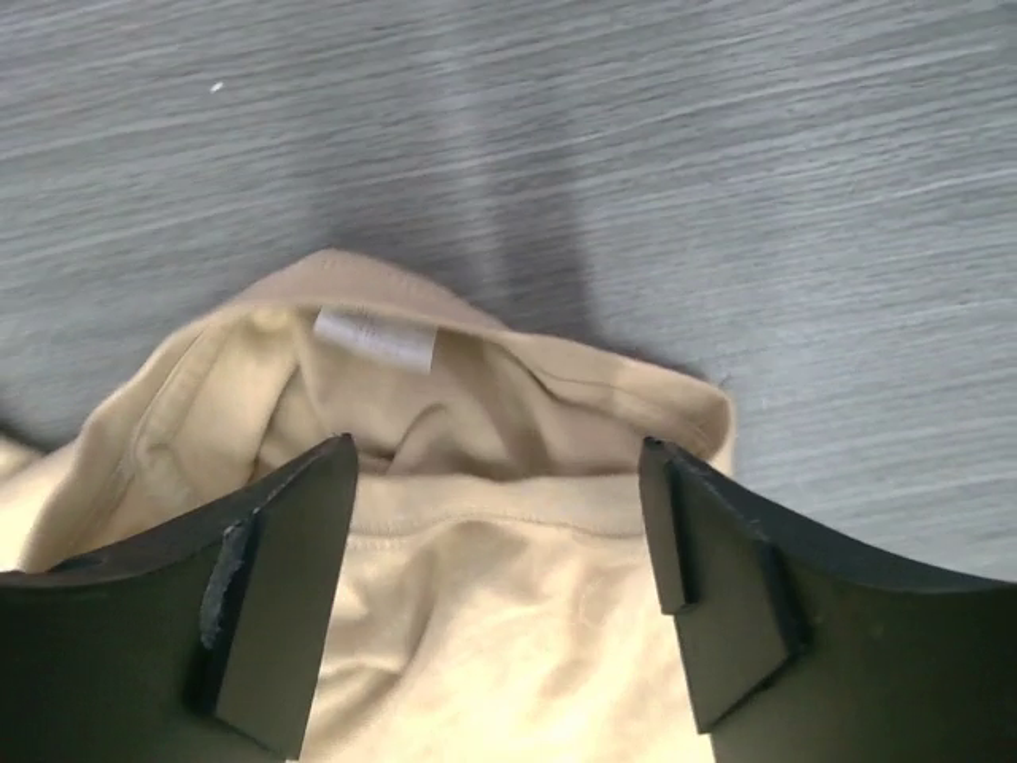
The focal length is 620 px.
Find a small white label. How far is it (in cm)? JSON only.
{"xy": [398, 342], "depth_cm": 18.3}
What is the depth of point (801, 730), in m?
0.075
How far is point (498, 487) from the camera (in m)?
0.184
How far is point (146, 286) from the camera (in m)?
0.182
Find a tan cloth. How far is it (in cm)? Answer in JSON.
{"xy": [502, 631], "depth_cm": 19.9}
